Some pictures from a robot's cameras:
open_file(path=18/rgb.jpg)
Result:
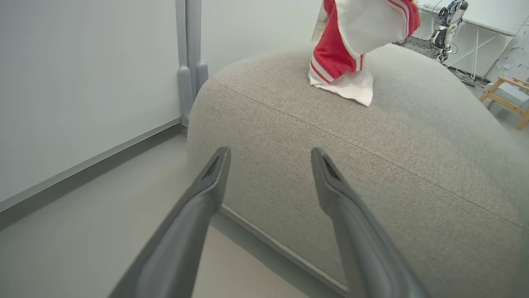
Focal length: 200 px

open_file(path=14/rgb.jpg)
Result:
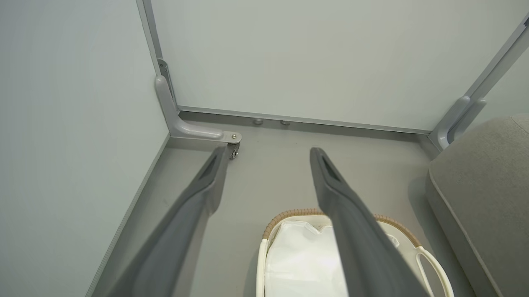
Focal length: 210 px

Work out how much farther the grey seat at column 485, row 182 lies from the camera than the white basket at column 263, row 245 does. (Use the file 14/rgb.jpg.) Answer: 0.064 meters
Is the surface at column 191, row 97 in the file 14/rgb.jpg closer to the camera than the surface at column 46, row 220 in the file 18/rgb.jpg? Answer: no
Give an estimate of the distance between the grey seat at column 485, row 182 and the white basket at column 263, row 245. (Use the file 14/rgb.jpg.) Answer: 0.467 meters
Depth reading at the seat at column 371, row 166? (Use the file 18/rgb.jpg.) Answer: 0.229 meters
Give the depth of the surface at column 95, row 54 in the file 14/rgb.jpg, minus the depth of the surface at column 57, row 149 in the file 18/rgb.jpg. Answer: -0.092 meters
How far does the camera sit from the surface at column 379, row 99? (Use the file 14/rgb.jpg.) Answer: 0.659 meters
